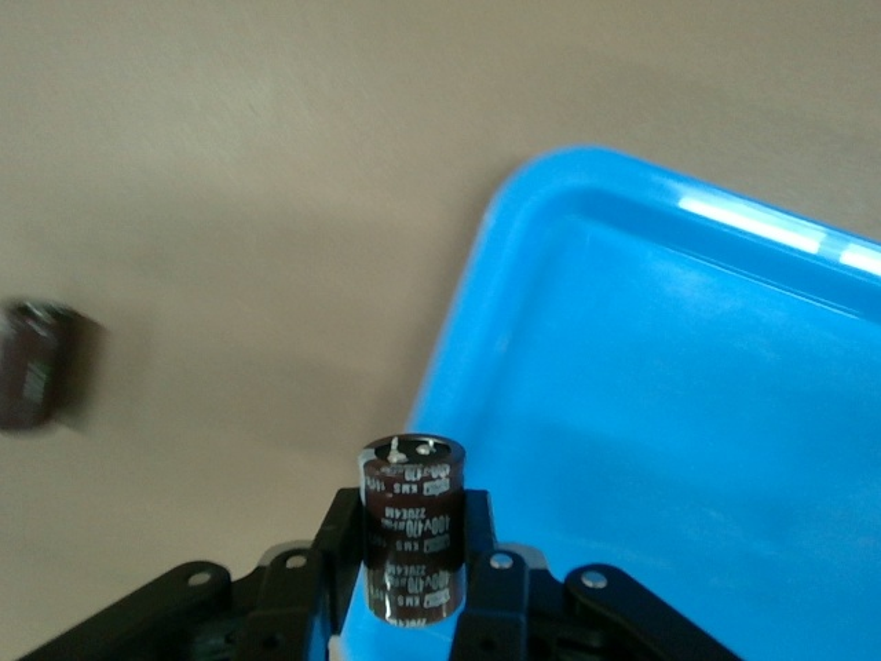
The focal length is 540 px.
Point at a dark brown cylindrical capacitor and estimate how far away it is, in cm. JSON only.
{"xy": [410, 471], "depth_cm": 13.8}
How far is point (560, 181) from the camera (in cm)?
19.6
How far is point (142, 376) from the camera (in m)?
0.272
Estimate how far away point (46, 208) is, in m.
0.263
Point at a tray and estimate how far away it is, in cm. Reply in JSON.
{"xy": [653, 378], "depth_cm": 23.2}
